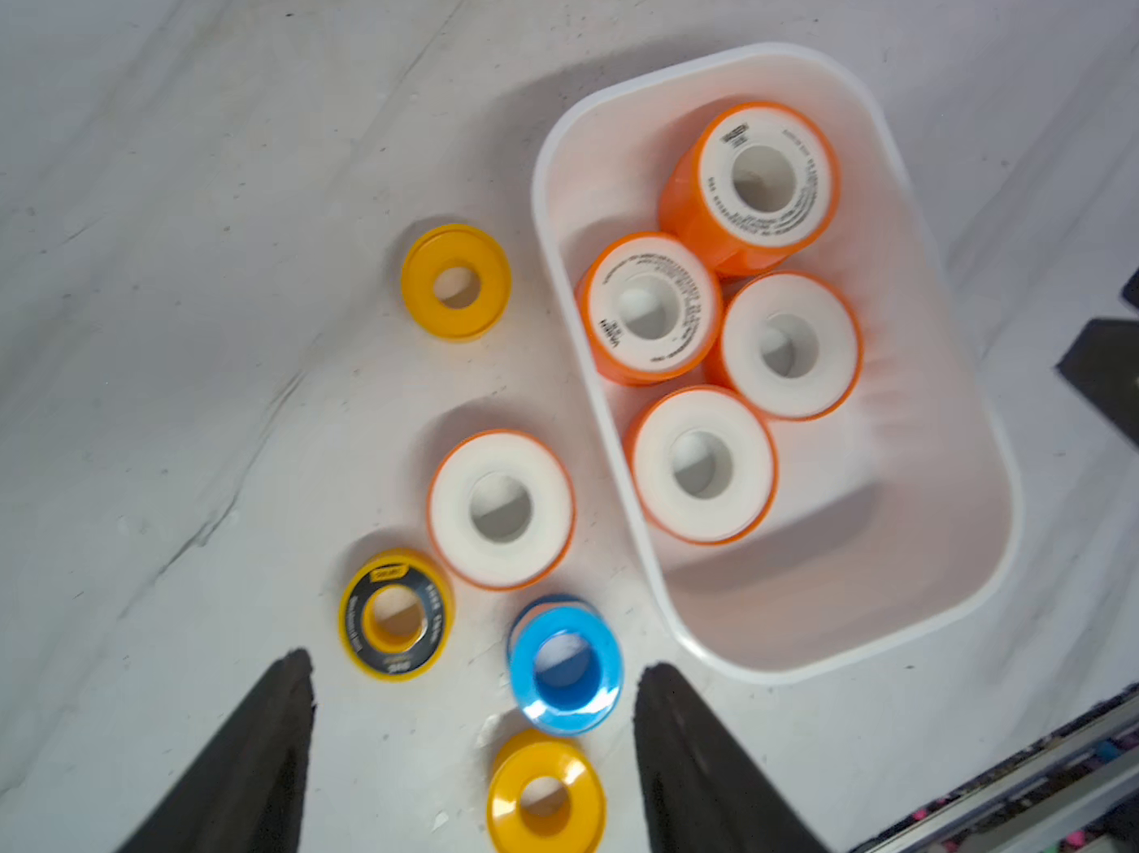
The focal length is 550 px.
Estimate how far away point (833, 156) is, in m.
0.257
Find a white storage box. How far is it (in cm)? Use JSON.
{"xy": [877, 552], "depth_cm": 27.8}
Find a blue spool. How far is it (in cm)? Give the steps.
Pixel: (568, 698)
Opposite edges: (507, 665), (622, 665)
Apparent span = 622 - 507 = 115 px
True span: about 5.4 cm
Depth = focal length * true span / apparent span = 550 * 5.4 / 115 = 25.8 cm
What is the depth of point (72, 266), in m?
0.292
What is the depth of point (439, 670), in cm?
27.6
